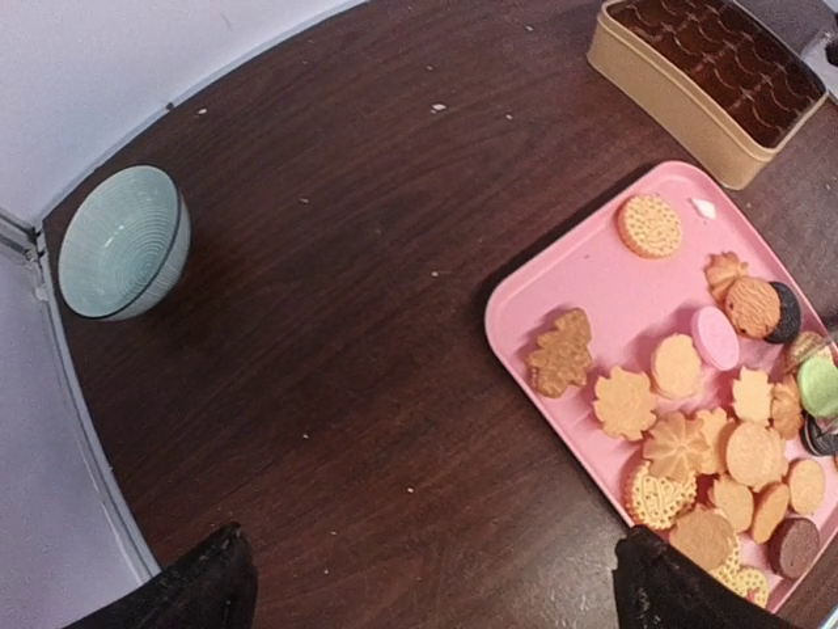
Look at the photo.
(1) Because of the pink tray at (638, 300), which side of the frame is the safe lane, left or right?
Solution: Left
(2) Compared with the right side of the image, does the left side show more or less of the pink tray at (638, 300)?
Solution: Less
